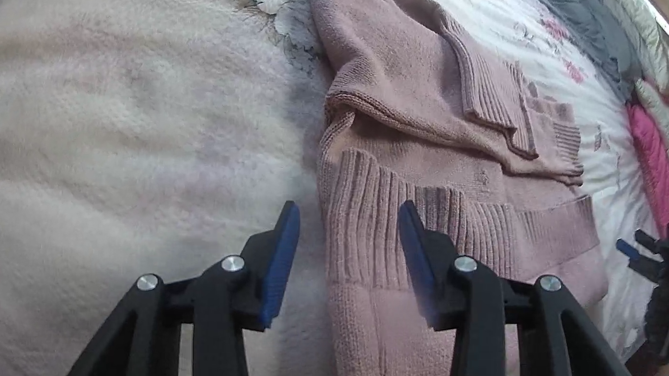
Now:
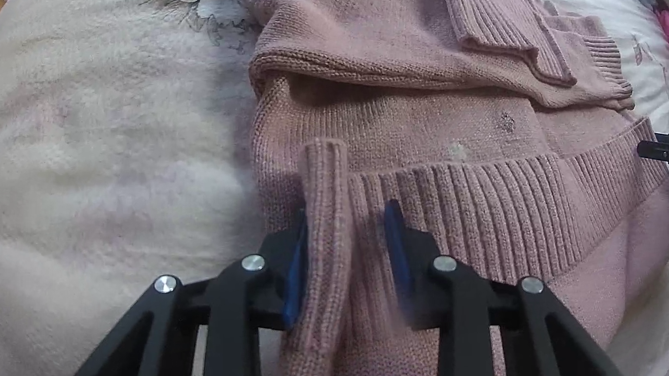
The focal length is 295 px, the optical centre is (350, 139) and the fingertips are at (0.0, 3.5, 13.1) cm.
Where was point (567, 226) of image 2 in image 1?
[511, 257]
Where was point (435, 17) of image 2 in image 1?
[450, 87]
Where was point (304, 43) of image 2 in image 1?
[371, 91]
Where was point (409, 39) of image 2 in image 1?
[432, 102]
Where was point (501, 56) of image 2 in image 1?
[489, 129]
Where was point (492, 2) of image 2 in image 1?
[492, 83]
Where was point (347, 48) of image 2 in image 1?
[394, 100]
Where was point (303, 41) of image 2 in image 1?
[371, 89]
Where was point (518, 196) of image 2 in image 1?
[483, 229]
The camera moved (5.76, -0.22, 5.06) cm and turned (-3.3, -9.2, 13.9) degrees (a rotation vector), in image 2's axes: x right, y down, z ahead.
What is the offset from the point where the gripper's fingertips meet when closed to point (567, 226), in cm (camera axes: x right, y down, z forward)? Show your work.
In image 1: (511, 257)
Lens distortion: large, but it has little effect on this depth
Corrected for the turn = (511, 257) rotated by (3.3, 9.2, -13.9) degrees = (600, 198)
Shift in x = 600 − 567 = 33 px
Pixels from centre = 600 − 350 = 250 px
Depth = (focal length × move right − pixels from centre × move ahead) ÷ shift = (295 × 5.76 − 250 × 5.06) ÷ 33 = (1699.2 − 1265) ÷ 33 = 434.2 ÷ 33 = 13.2 cm
Right of the camera ≈ 12.7 cm
Down from the camera ≈ 5.2 cm
Offset = (right, down, depth) − fingertips = (12.7, 5.2, 13.2) − (0.0, 3.5, 13.1) = (12.7, 1.7, 0.1) cm
Would closing now pinch that exact spot? no
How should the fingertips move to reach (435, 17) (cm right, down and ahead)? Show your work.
In image 1: (450, 87)
Lens distortion: large, but it has little effect on this depth
Corrected for the turn = (450, 87) rotated by (3.3, 9.2, -13.9) degrees = (488, 35)
Shift in x = 488 − 435 = 53 px
Pixels from centre = 488 − 350 = 138 px
Depth = (focal length × move right − pixels from centre × move ahead) ÷ shift = (295 × 5.76 − 138 × 5.06) ÷ 53 = (1699.2 − 698.28) ÷ 53 = 1000.92 ÷ 53 = 18.9 cm
Right of the camera ≈ 6.0 cm
Down from the camera ≈ -8.6 cm
Offset = (right, down, depth) − fingertips = (6.0, -8.6, 18.9) − (0.0, 3.5, 13.1) = (6.0, -12.1, 5.8) cm
Would closing now pinch that exact spot? no
